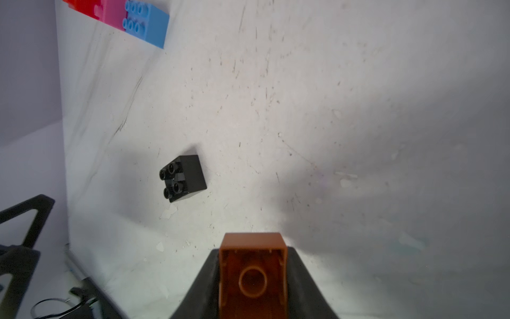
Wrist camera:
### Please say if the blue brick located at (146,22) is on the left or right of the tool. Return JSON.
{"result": "left"}

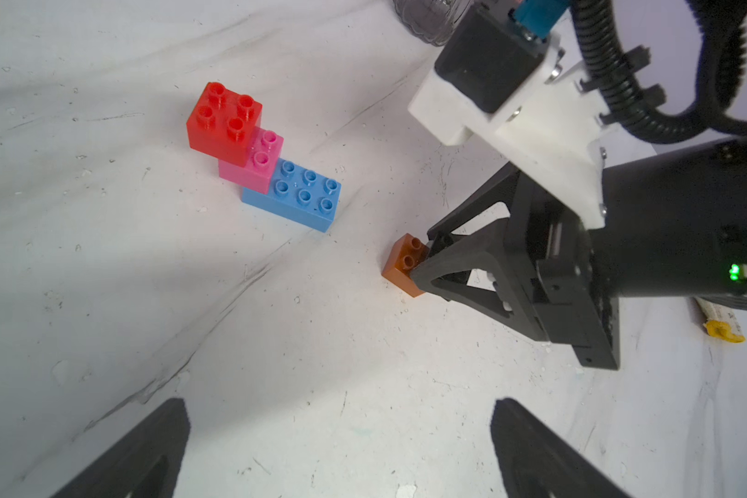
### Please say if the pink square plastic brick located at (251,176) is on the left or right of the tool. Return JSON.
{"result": "left"}

